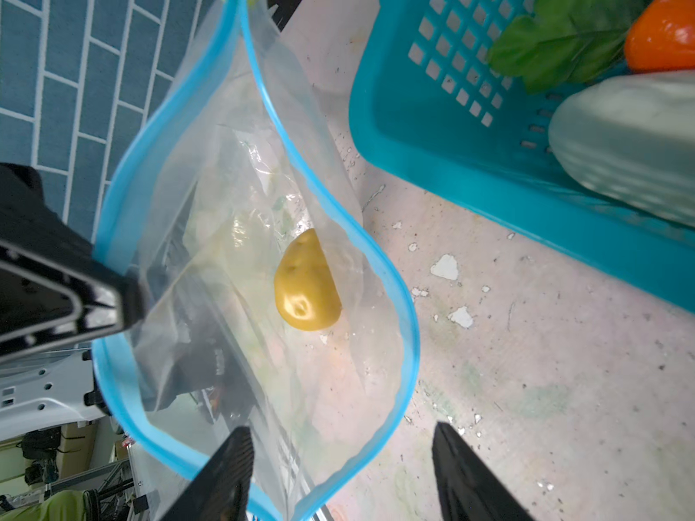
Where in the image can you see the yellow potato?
[306, 285]

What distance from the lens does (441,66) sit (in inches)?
6.32

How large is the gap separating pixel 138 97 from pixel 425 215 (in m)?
0.51

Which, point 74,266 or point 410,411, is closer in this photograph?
point 74,266

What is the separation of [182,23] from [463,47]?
509 mm

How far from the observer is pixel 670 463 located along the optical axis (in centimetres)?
14.3

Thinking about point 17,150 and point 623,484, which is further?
point 17,150

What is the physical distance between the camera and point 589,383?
164mm

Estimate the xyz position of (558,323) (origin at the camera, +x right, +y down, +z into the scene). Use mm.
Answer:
(123, 35, 176)

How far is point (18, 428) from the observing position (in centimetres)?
26.1

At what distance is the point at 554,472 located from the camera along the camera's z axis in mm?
171

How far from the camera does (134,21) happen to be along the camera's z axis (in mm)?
433

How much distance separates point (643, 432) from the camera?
149 mm

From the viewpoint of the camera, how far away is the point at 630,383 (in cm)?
15.4

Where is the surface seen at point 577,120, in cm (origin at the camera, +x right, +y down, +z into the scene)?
(10.8, -6.2, 14.6)

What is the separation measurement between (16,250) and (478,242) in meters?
0.22

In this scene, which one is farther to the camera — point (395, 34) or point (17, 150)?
point (17, 150)

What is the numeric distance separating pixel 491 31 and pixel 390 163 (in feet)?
0.33
